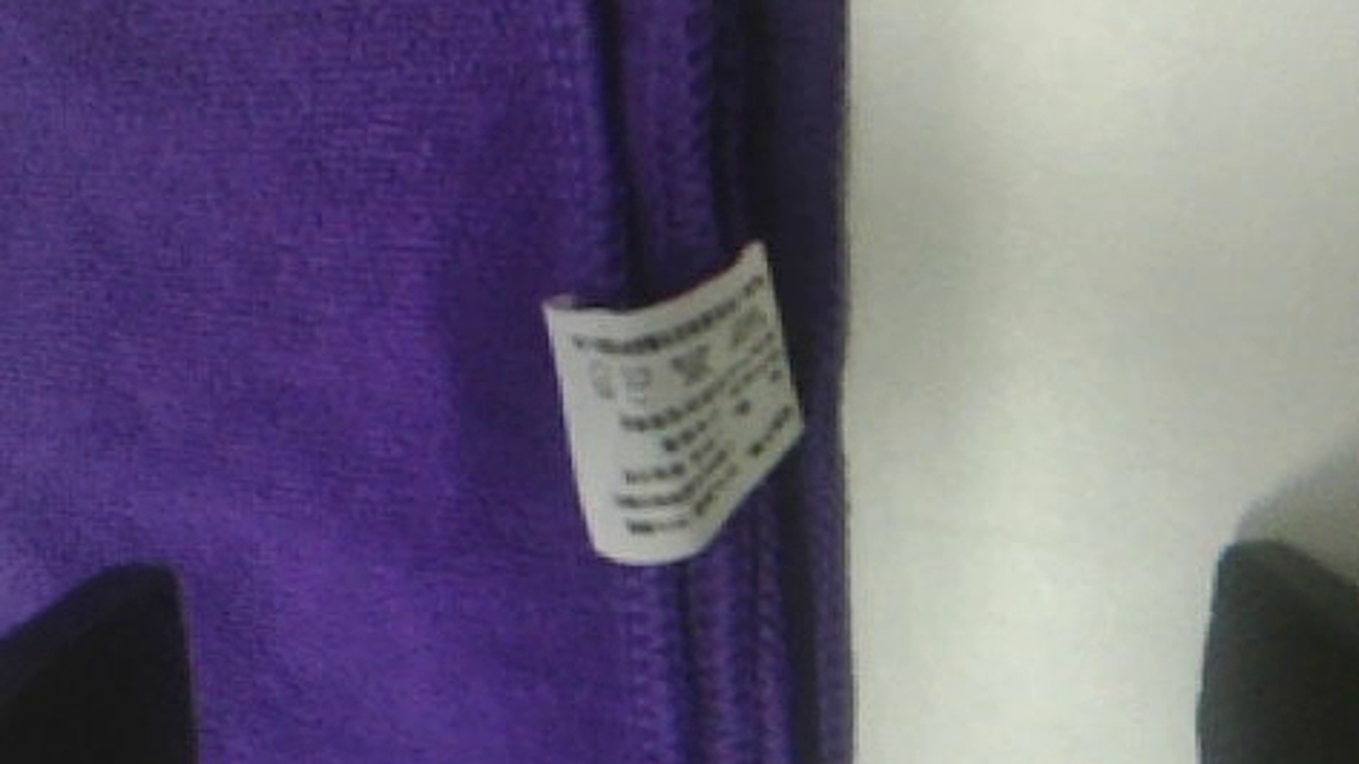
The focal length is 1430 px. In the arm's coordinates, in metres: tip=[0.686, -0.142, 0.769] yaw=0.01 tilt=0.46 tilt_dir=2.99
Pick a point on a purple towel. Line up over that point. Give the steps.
Purple towel: pixel (214, 104)
Going straight down, the gripper lands at: (745, 598)
Offset right in the image ≈ -0.059 m
Offset up in the image ≈ 0.040 m
Image right, in the arm's axes = (cos(yaw), sin(yaw)) = (cos(0.01), sin(0.01)) = (1.000, 0.010)
Image up, in the arm's axes = (-sin(yaw), cos(yaw)) = (-0.010, 1.000)
Move = offset right · image right + offset up · image up = -0.059 · (1.000, 0.010) + 0.040 · (-0.010, 1.000) = (-0.059, 0.039) m
Target = tip + move = (0.686, -0.142) + (-0.059, 0.039) = (0.627, -0.103) m
Distance to move = √((-0.059)² + 0.039²) = 0.071 m
Already lined up (within 0.02 m)? 0.071 ≥ 0.02, so no
